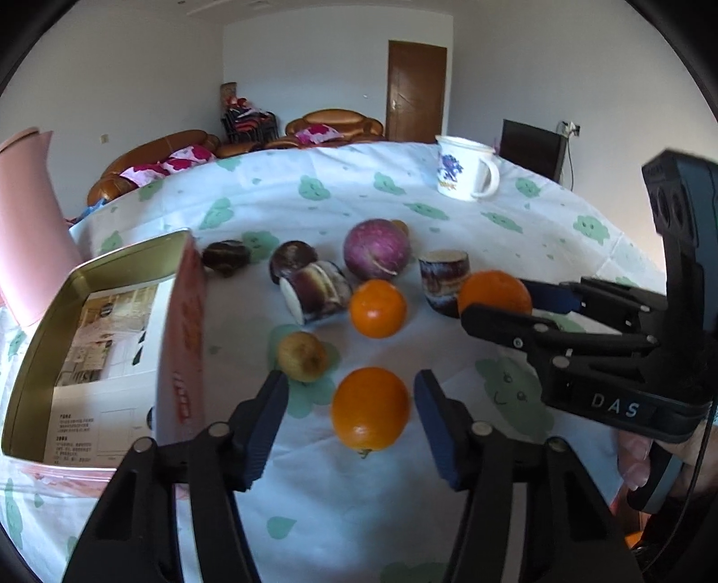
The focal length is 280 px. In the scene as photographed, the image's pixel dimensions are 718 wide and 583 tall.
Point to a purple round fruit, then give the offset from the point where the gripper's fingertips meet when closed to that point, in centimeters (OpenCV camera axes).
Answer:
(376,249), offset (1.8, -7.5, 6.0)

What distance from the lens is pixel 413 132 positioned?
354.7cm

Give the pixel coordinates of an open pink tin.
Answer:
(112, 323)

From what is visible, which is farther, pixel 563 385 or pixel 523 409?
pixel 523 409

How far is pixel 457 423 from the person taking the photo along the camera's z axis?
0.236 feet

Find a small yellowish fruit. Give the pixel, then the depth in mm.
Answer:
[302,357], 139 mm

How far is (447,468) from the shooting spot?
0.06 metres

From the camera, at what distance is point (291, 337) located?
14.6cm

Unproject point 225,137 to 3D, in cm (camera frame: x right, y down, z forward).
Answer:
(-189.8, -257.5, 325.7)

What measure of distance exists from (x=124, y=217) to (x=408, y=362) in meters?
0.42

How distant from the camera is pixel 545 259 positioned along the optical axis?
0.872 ft

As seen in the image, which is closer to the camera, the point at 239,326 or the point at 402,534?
the point at 402,534

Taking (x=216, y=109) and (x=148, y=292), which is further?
(x=216, y=109)

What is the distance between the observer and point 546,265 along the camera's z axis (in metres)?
0.26

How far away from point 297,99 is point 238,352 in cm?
445.9

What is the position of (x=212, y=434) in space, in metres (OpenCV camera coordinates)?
(-0.041, 0.037, 0.067)

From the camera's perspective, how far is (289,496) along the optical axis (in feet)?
0.33

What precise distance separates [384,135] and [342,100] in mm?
858

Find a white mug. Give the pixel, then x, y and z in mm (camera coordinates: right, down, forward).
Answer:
[465,168], at (173, -210, 354)

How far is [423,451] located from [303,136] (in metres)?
3.65

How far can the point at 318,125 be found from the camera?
301.0 centimetres

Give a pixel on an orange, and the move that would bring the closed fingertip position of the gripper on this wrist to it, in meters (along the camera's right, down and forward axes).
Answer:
(370, 408), offset (0.008, 0.004, -0.032)
